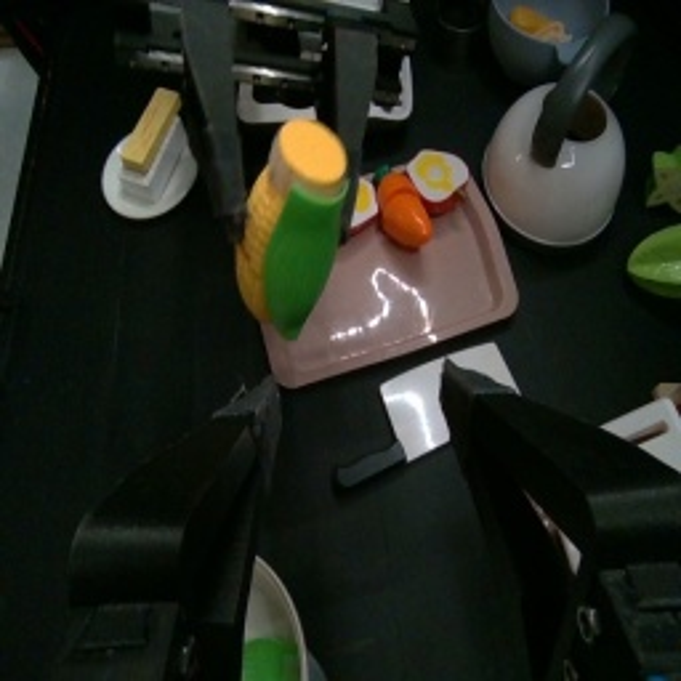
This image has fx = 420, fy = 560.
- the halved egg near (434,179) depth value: 0.365 m.
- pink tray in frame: Yes.
